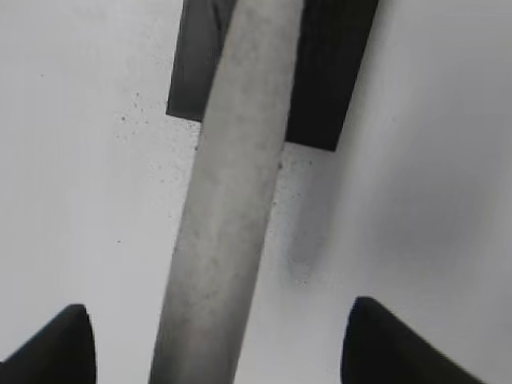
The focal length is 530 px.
The fingertips will meet the handle at x=224, y=211 after a gripper-frame move of 0.1 cm right, 3.5 cm up and 0.4 cm back.
